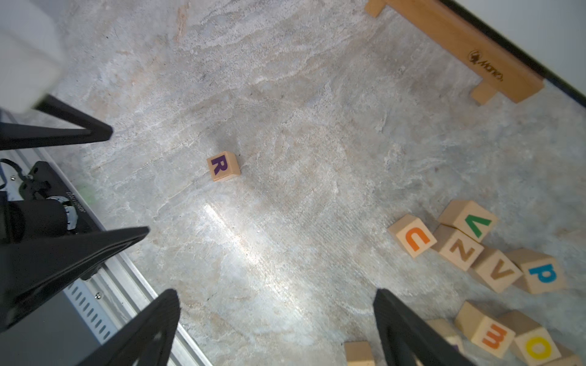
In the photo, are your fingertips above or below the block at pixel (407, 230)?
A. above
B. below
B.

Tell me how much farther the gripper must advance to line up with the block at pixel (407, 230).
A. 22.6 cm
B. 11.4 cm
B.

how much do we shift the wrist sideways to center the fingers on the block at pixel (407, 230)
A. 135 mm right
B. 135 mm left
A.

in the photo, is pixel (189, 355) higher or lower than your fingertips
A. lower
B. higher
A.

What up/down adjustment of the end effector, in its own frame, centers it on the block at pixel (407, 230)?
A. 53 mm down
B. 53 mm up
A.

